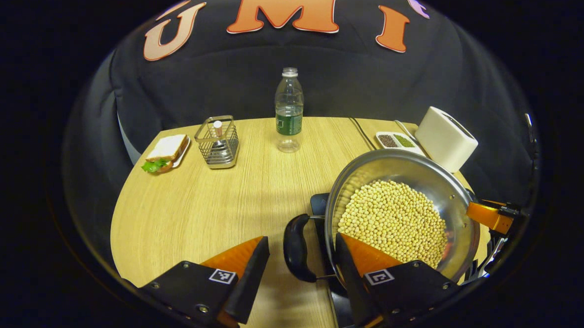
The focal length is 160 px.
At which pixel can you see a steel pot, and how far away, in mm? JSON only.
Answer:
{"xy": [379, 168], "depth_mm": 242}

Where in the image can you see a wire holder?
(218, 142)

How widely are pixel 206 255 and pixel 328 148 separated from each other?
37.8cm

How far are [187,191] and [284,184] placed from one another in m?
0.21

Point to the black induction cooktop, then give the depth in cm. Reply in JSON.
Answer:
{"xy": [320, 202], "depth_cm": 26.4}

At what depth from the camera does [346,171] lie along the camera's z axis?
0.644 feet

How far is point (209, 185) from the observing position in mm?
296

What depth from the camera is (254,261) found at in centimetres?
9.5

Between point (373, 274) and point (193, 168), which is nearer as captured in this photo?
point (373, 274)

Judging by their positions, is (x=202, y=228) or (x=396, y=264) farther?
(x=202, y=228)

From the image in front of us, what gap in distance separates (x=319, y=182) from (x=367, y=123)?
0.36 metres

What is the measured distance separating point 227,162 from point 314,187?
0.19 metres

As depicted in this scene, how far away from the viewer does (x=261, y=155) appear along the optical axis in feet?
1.19

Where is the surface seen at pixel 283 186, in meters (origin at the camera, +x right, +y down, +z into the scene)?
(-0.017, 0.050, 0.300)

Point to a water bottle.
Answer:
(289, 108)

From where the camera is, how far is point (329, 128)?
0.46m

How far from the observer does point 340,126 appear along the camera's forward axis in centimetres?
47.2

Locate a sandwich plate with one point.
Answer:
(165, 152)

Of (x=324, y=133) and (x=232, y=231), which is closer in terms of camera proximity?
(x=232, y=231)

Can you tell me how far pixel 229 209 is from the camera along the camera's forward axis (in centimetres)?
25.9

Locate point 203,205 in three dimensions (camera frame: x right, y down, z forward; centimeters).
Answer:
(-17.3, 9.0, 26.1)
